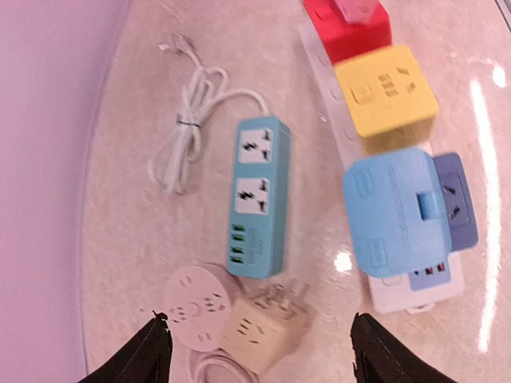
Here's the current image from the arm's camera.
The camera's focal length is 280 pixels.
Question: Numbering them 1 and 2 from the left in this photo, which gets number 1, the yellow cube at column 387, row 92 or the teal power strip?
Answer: the teal power strip

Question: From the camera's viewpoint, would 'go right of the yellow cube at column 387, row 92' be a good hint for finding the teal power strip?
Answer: no

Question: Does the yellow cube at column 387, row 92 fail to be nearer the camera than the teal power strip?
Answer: no

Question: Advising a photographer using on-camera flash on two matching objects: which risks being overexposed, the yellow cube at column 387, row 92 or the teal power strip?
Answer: the yellow cube

